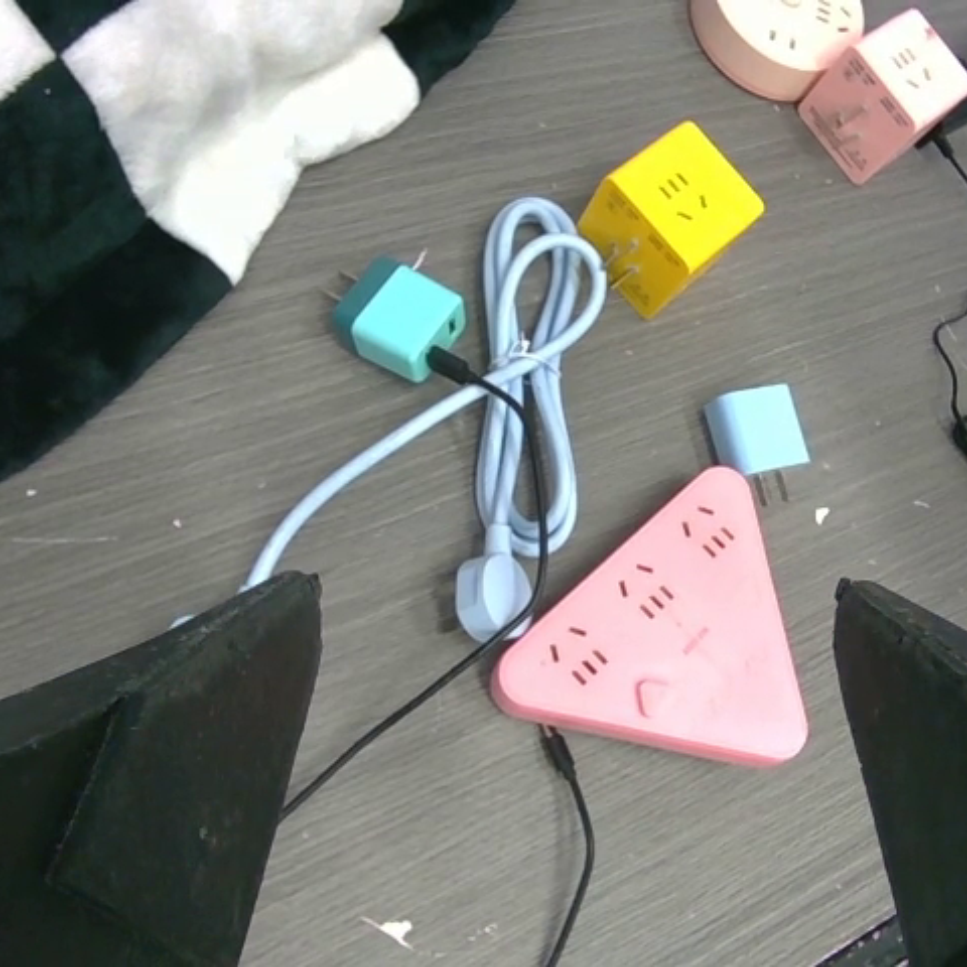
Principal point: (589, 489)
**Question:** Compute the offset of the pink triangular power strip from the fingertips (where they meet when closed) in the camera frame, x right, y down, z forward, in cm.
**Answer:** (2.9, 5.7, 21.9)

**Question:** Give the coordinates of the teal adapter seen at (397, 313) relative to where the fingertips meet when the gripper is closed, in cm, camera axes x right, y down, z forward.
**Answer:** (-8.1, -9.4, 22.8)

